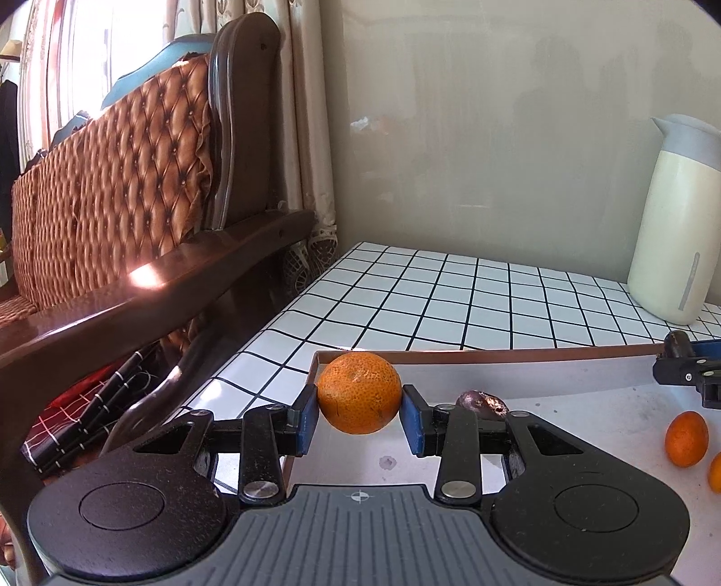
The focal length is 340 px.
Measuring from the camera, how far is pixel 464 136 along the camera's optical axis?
0.436 metres

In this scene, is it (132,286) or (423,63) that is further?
(423,63)

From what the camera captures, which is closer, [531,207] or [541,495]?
[541,495]

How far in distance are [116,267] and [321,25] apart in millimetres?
550

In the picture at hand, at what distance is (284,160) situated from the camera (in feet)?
1.615

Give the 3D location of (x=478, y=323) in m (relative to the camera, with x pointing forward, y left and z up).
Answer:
(0.330, -0.121, -0.013)

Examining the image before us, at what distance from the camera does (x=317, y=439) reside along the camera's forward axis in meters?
0.210

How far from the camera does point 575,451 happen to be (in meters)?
0.069

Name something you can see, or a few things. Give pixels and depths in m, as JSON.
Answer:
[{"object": "tray", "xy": [532, 383], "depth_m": 0.223}]

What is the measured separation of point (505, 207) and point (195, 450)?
0.507 m

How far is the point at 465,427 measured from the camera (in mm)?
87

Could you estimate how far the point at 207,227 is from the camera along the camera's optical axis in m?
0.414

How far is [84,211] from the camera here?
0.534 m

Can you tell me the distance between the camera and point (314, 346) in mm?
307

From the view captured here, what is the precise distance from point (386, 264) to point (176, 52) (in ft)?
1.770

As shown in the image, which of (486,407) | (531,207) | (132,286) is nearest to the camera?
(486,407)

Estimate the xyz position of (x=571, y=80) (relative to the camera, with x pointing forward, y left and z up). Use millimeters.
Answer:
(325, -303, 329)

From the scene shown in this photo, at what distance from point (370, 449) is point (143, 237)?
0.464 m
